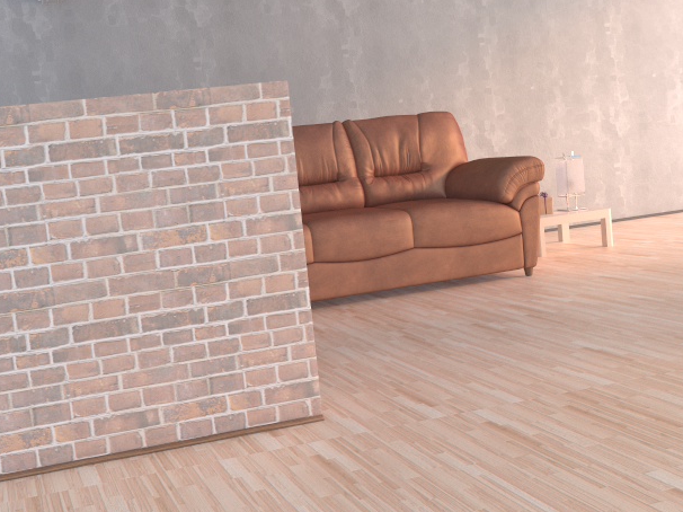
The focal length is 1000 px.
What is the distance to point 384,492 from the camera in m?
2.46

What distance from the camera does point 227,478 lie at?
2659 millimetres

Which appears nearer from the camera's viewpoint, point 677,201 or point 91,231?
point 91,231

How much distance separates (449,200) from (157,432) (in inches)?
119

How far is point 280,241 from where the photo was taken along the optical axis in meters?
3.04

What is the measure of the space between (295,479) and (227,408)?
1.61 feet

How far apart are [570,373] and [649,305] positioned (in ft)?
3.95

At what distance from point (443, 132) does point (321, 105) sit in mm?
1112

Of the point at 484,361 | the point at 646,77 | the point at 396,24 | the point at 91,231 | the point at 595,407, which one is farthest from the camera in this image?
the point at 646,77

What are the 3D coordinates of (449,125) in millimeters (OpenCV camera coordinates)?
(653, -795, 6181)

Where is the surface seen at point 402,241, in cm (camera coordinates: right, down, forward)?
(32, -7, 527)

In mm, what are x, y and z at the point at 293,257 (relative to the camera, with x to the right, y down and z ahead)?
(-148, 5, 3060)

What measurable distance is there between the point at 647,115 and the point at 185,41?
11.9 feet

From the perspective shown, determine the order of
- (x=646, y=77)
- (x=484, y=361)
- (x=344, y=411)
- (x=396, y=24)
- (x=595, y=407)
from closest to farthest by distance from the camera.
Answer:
(x=595, y=407) → (x=344, y=411) → (x=484, y=361) → (x=396, y=24) → (x=646, y=77)

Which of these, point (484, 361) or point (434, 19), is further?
point (434, 19)

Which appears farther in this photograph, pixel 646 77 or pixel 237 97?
pixel 646 77

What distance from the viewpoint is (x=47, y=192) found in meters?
2.78

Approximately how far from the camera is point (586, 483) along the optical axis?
242 cm

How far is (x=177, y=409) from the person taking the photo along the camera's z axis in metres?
2.97

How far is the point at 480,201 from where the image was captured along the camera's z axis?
18.0 feet

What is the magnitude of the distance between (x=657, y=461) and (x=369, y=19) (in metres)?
4.98

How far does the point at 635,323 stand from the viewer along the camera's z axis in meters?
4.14

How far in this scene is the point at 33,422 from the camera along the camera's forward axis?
2819mm
